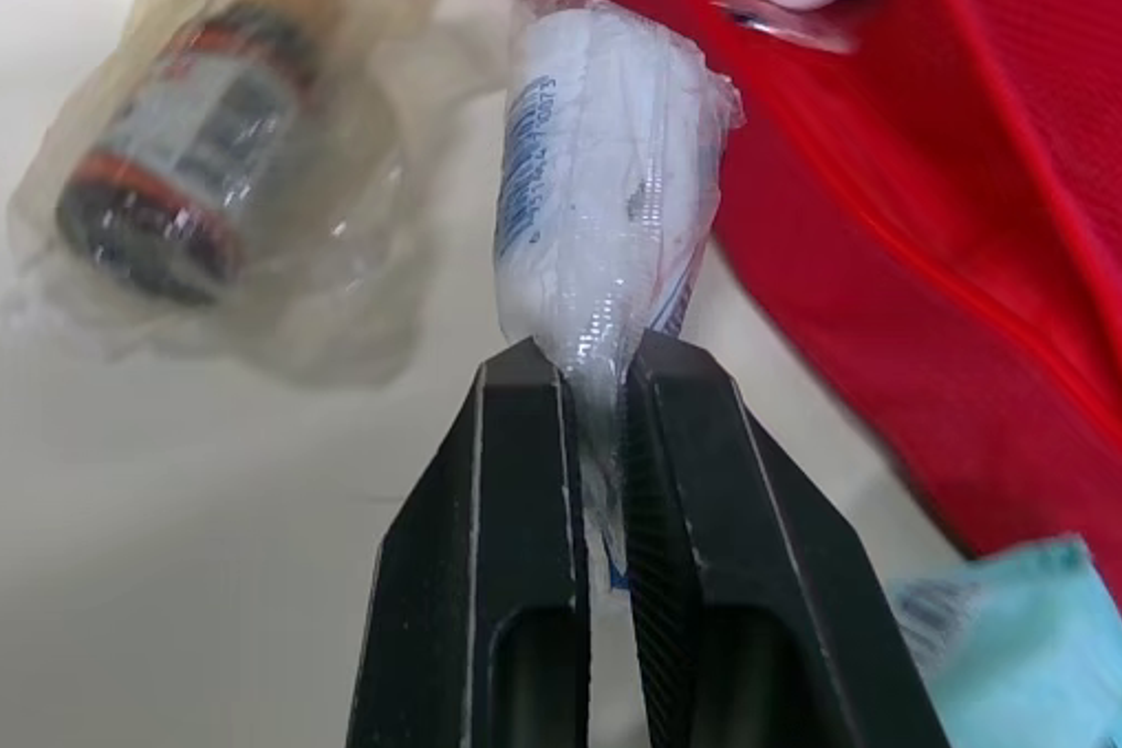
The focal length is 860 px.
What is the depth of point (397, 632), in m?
0.061
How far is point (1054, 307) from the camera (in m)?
0.158
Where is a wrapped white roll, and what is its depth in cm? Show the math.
Position in the image: (609, 182)
Edge pixels: (494, 263), (685, 311)
Span in the image = sqrt((685 - 494)^2 + (311 - 263)^2) = 197 px
Real span: about 2.4 cm
Distance from the camera = focal length * real span / span in the image = 860 * 2.4 / 197 = 10.5 cm
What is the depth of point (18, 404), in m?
0.121
